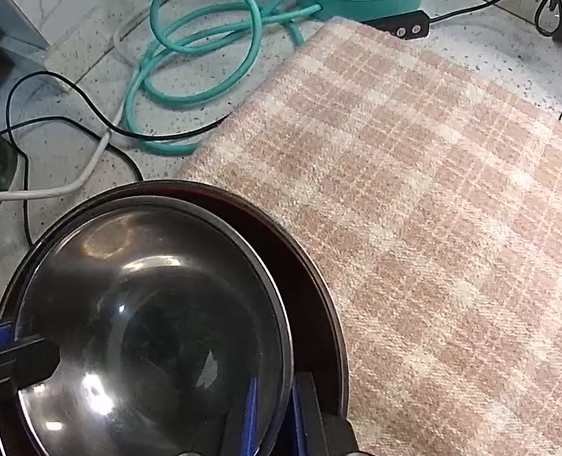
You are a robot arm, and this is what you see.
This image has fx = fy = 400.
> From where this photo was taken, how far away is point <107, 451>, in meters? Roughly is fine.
0.13 m
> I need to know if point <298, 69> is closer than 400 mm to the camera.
Yes
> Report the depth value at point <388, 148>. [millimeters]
213 mm
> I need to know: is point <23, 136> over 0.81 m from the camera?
No
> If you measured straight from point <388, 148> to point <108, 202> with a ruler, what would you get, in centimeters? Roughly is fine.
15 cm
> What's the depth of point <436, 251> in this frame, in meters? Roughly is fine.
0.19 m
